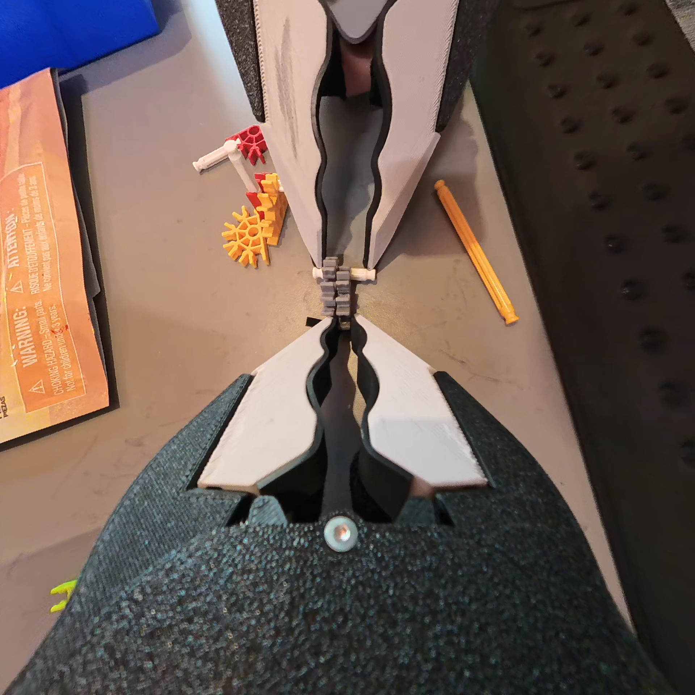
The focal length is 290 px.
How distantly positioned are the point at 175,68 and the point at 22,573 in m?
0.319

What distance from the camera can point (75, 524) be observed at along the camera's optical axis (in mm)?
148

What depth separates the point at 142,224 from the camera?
7.17 inches

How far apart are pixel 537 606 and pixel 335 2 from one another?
187 mm

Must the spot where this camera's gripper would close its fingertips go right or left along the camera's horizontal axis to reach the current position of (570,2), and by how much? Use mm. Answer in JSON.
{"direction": "right", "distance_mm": 119}

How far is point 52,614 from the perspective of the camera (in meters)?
0.141

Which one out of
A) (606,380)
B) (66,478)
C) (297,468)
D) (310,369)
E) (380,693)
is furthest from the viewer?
(66,478)

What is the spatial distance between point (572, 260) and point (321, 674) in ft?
0.532

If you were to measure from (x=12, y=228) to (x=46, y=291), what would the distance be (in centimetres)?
4.8

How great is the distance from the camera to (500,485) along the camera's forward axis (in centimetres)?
6.3

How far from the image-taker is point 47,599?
14.2 cm

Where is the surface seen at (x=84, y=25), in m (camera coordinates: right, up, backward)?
(-0.178, 0.218, -0.198)

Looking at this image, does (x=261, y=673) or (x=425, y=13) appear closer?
(x=261, y=673)

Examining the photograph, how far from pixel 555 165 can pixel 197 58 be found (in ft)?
0.805

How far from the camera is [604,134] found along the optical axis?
13.8 centimetres

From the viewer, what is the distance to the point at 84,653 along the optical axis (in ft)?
0.128

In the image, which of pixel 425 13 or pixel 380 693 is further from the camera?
pixel 425 13

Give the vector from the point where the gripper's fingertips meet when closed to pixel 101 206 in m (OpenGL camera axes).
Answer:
(-0.159, 0.075, -0.037)

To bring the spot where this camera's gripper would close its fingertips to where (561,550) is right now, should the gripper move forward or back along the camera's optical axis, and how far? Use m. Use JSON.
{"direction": "back", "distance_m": 0.099}

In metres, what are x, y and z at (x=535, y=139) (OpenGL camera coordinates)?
(0.093, 0.103, -0.144)

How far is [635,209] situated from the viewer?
129mm

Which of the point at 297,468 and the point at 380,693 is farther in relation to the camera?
the point at 297,468

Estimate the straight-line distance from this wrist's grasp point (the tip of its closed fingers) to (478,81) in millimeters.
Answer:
159

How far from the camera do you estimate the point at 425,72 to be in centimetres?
10.6

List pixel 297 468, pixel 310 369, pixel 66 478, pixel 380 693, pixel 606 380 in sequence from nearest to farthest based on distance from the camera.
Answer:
pixel 380 693
pixel 297 468
pixel 310 369
pixel 606 380
pixel 66 478

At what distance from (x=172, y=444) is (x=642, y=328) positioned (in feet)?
0.568

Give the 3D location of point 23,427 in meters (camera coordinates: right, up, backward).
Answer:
(-0.170, -0.042, -0.153)
